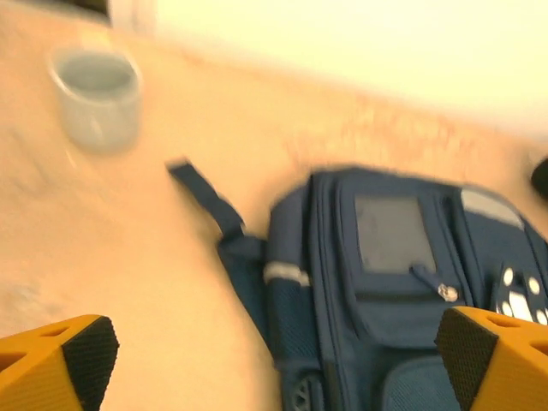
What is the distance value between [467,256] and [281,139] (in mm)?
255

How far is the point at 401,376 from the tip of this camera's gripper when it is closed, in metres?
0.202

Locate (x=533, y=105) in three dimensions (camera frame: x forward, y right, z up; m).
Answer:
(0.632, 0.500, 0.190)

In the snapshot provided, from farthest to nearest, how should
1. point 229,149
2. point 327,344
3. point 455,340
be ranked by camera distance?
point 229,149 > point 327,344 > point 455,340

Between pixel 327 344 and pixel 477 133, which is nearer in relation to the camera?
pixel 327 344

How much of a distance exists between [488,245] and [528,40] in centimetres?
38.1

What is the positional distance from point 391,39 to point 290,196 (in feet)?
1.116

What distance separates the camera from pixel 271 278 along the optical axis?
27.9 cm

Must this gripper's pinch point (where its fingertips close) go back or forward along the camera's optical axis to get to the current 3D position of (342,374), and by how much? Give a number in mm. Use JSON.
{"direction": "forward", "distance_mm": 145}

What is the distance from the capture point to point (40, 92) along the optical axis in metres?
0.355

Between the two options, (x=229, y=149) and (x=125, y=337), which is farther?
(x=229, y=149)

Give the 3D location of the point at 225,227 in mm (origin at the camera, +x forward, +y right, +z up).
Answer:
(317, -43, -20)

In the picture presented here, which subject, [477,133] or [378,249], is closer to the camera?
[378,249]

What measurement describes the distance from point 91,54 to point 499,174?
25.38 inches

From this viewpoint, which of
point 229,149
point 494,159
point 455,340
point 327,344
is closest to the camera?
point 455,340

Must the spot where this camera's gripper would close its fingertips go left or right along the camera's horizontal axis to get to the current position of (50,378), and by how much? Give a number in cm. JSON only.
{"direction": "left", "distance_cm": 4.8}

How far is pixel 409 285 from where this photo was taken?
0.296 m

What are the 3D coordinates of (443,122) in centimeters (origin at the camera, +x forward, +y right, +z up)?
(61.3, 31.8, 15.2)

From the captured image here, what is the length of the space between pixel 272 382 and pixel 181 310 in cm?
10.0

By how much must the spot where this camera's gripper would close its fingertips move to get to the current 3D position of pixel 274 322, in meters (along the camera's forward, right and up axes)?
(0.171, 0.001, -0.057)

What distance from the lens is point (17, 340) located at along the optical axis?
76mm

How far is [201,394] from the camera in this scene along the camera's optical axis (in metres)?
0.265

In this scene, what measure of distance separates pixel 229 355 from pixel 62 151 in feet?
0.832

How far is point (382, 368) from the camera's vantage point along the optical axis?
9.89 inches

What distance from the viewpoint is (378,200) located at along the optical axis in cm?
34.4

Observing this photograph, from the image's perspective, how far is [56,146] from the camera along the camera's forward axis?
33.0cm

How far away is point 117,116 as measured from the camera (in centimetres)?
31.3
